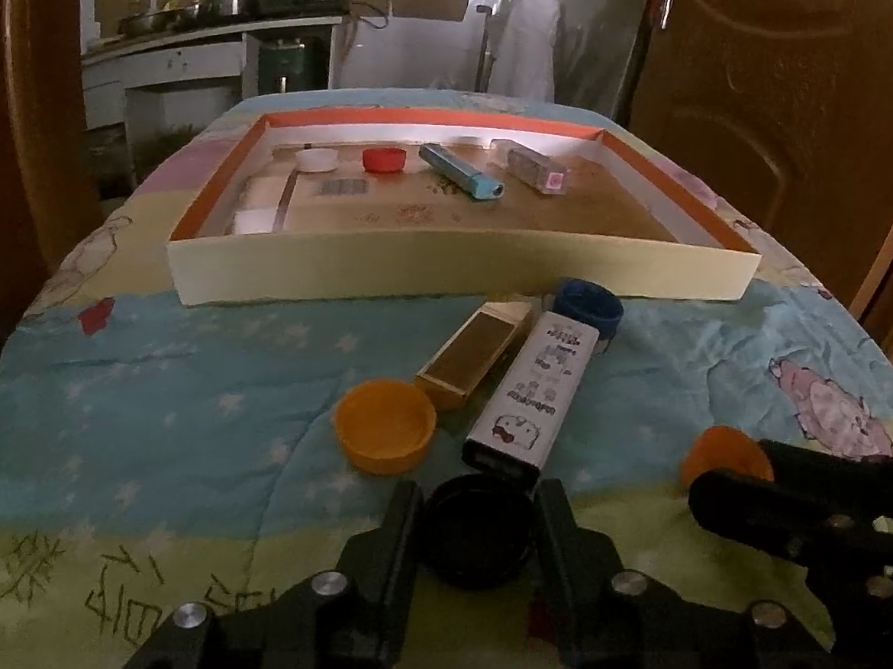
**Question:** Suppose the white cap located at (317, 159) and the blue tube located at (463, 173) swapped spots. In the image, which side of the white cap located at (317, 159) would the blue tube located at (463, 173) then be on: left or right?
**Answer:** Left

**Question:** If the photo is flipped horizontally, on which side of the red cap located at (385, 159) would the blue cap located at (589, 305) appear: right or left?
**Answer:** Left

